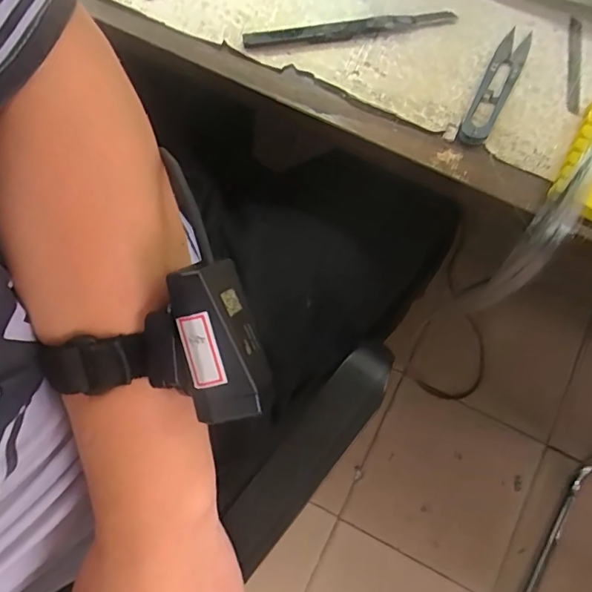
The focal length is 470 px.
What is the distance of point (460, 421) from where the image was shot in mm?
929

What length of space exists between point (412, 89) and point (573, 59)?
0.121m

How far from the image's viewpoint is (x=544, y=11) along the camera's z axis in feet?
1.172

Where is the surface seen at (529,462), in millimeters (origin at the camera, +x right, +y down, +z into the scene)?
(446, 318, 899)

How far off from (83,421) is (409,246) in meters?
0.328

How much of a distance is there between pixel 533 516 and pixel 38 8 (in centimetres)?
100.9

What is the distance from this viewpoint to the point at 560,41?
35.0 centimetres

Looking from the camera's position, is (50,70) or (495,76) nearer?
(50,70)

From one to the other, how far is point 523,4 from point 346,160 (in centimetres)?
17.5

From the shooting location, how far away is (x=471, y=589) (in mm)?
851

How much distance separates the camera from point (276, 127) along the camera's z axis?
37.8 cm

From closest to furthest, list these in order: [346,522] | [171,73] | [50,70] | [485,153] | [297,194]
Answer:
[50,70] → [485,153] → [171,73] → [297,194] → [346,522]

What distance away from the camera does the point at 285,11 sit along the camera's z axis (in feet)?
1.184

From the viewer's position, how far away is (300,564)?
88.4 cm

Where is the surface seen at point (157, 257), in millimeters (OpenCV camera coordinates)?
(-64, -18, 218)

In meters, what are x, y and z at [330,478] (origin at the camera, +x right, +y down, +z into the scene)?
(0.067, 0.354, 0.909)

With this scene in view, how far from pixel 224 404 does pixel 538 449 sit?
0.900m

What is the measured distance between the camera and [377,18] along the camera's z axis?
351mm

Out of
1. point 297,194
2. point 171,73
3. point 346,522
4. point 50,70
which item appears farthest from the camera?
point 346,522

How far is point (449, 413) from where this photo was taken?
932mm

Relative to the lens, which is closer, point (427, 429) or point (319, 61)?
point (319, 61)

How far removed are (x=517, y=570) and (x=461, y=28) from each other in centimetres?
89.4

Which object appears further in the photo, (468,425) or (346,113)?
(468,425)
